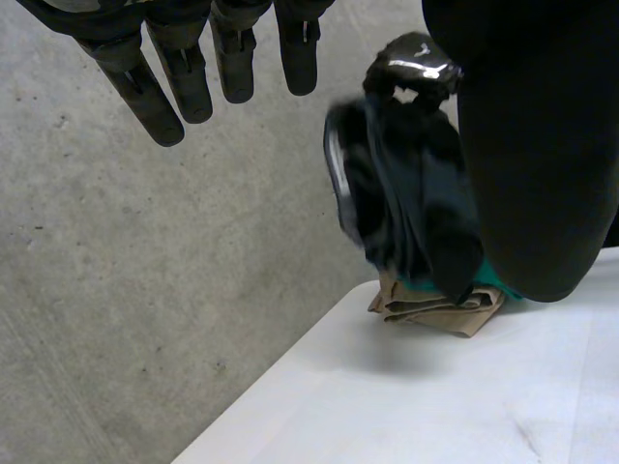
When the point at (79, 94) and the point at (283, 107) are compared by camera distance, the farther is the point at (283, 107).
Of the point at (300, 208) and the point at (162, 214), the shallower in depth is the point at (162, 214).
The point at (414, 322) sits 68 cm from the camera.
Given the point at (309, 248) and the point at (604, 276), the farther one from the lens is the point at (309, 248).
